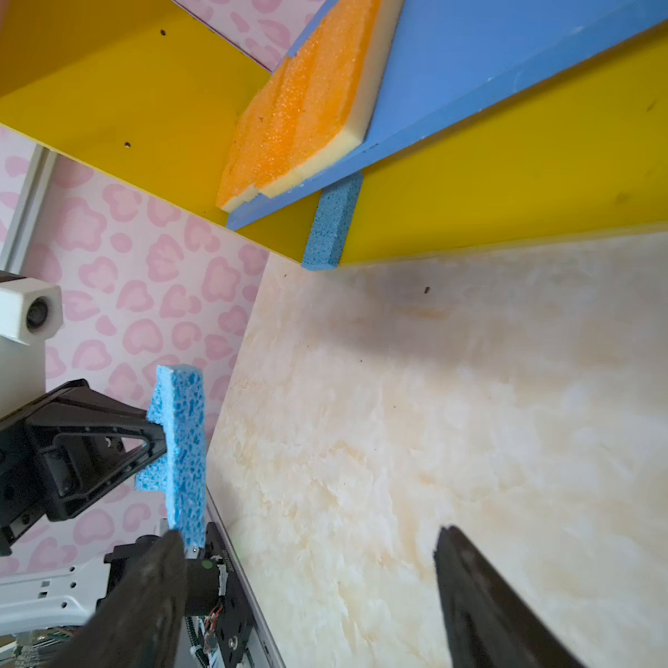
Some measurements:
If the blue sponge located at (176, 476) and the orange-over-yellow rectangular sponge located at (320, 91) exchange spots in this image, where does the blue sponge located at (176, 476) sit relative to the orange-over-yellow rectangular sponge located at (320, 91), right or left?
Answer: right
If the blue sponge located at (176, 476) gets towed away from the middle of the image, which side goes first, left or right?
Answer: left
